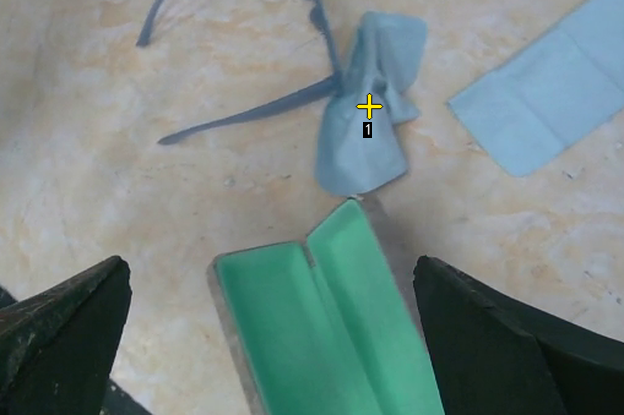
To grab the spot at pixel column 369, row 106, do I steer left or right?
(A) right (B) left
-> A
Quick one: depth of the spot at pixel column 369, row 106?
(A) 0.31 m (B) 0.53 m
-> A
